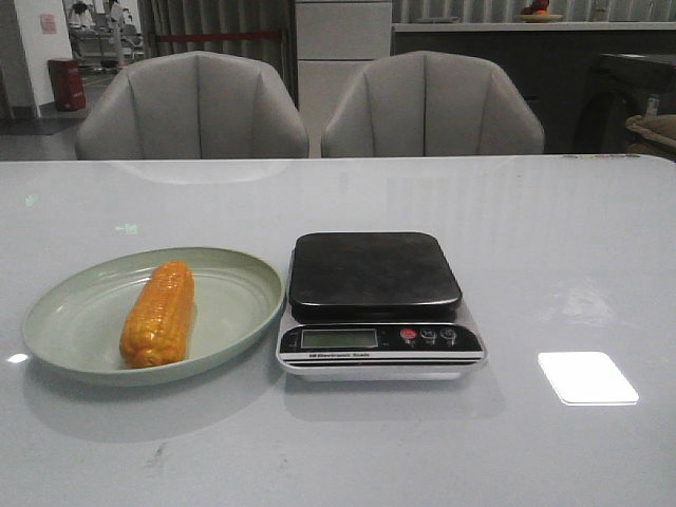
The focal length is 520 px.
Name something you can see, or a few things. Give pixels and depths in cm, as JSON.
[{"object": "orange corn cob", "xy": [157, 325], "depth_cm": 35.1}, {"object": "black electronic kitchen scale", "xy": [372, 305], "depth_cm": 39.4}]
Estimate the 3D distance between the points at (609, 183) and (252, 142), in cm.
73.6
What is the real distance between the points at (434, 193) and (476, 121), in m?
0.491
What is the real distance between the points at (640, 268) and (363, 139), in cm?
74.4
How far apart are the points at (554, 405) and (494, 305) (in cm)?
13.3
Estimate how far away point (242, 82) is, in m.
1.198
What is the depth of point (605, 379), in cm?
37.3
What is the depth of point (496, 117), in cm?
115.0
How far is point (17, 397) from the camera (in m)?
0.358
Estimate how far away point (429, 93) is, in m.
1.228
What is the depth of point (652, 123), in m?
1.680
